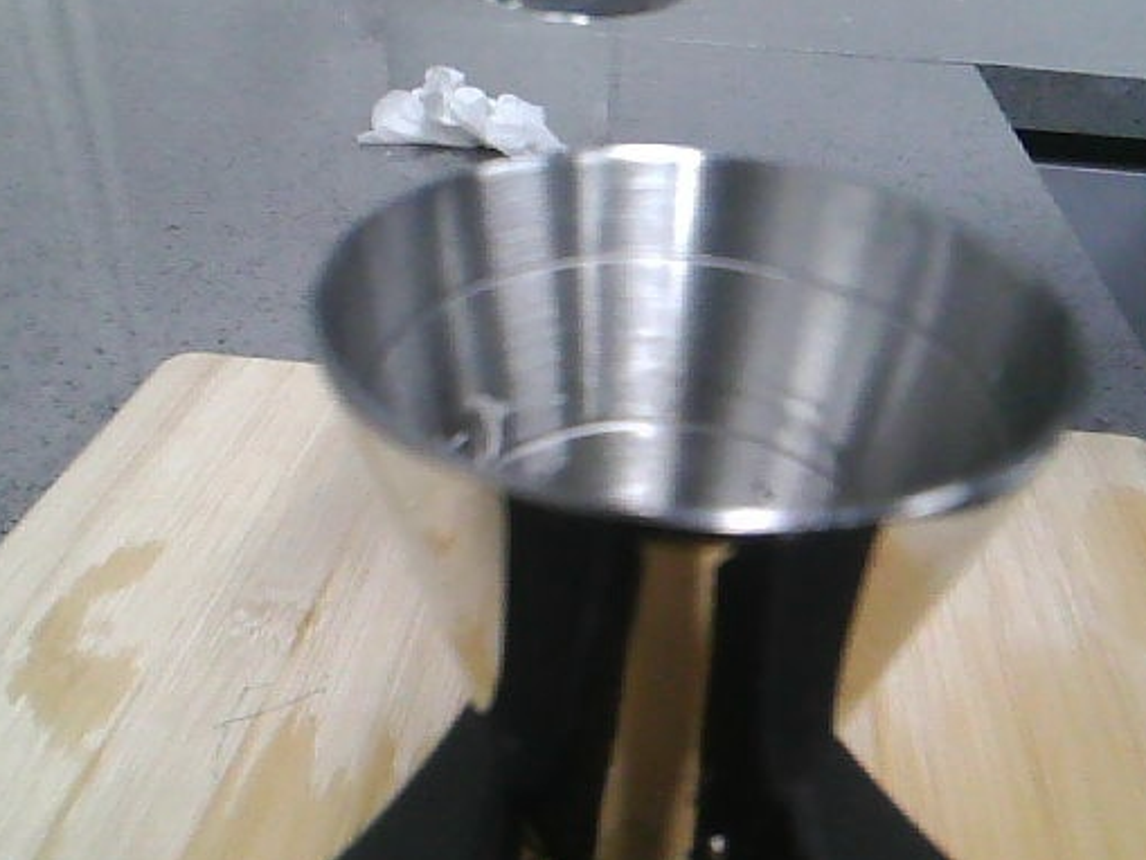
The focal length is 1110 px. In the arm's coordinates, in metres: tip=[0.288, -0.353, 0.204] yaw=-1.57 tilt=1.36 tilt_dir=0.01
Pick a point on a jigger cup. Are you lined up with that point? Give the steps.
Jigger cup: pixel (676, 374)
Going straight down, the gripper lands at: (636, 729)
Error right in the picture: about 0.003 m
Error up in the picture: about -0.001 m
Picture right, in the arm's axes = (cos(yaw), sin(yaw)) = (cos(-1.57), sin(-1.57)) = (0.001, -1.000)
Picture up, in the arm's axes = (-sin(yaw), cos(yaw)) = (1.000, 0.001)
Move = error right * picture right + error up * picture up = 0.003 * (0.001, -1.000) + (-0.001) * (1.000, 0.001) = (-0.001, -0.003) m
New position = tip + move = (0.288, -0.353) + (-0.001, -0.003) = (0.287, -0.356) m
Distance to move = sqrt((-0.001)^2 + (-0.003)^2) = 0.003 m
Lined up (within 0.02 m)? 0.003 < 0.02, so yes
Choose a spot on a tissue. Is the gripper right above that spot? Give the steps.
Tissue: pixel (446, 111)
Going straight down, the gripper lands at: (636, 729)
Error right in the picture: about -0.084 m
Error up in the picture: about 0.414 m
Picture right, in the arm's axes = (cos(yaw), sin(yaw)) = (cos(-1.57), sin(-1.57)) = (0.001, -1.000)
Picture up, in the arm's axes = (-sin(yaw), cos(yaw)) = (1.000, 0.001)
Move = error right * picture right + error up * picture up = -0.084 * (0.001, -1.000) + 0.414 * (1.000, 0.001) = (0.414, 0.084) m
New position = tip + move = (0.288, -0.353) + (0.414, 0.084) = (0.702, -0.269) m
Distance to move = sqrt(0.414^2 + 0.084^2) = 0.422 m
Lined up (within 0.02 m)? 0.422 >= 0.02, so no
